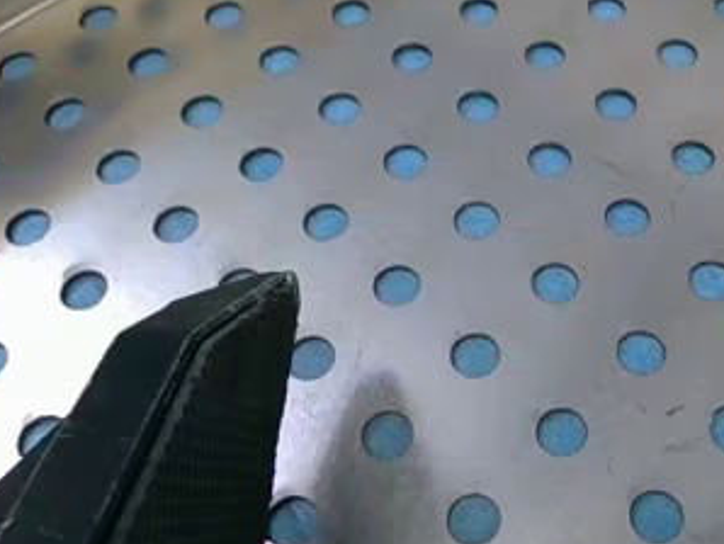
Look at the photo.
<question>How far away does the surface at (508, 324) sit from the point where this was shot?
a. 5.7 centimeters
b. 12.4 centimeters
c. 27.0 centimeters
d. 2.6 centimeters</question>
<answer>b</answer>
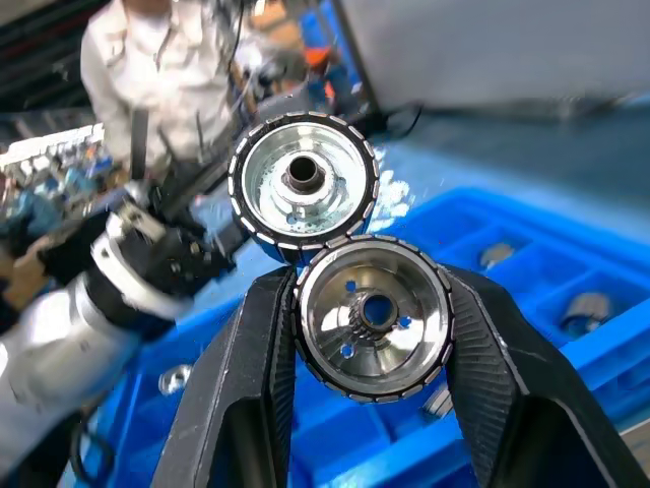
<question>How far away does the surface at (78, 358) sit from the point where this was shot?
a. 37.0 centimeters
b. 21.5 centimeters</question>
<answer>b</answer>
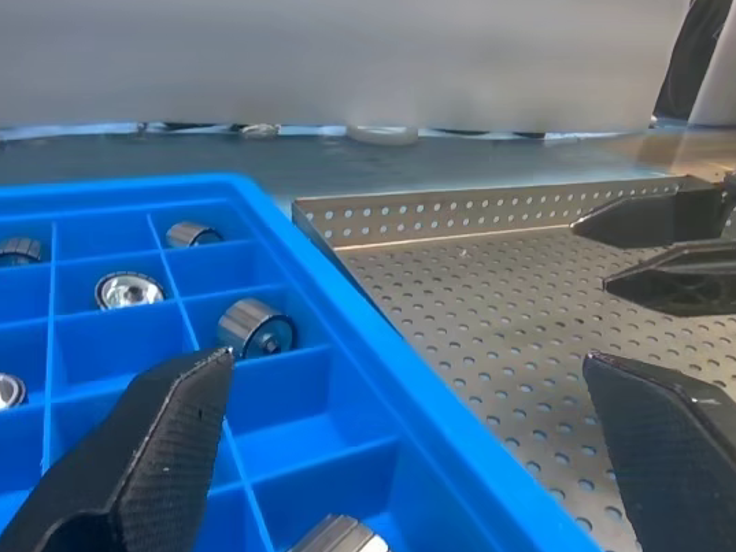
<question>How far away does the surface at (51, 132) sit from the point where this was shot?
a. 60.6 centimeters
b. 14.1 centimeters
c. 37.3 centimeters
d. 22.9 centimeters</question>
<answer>a</answer>
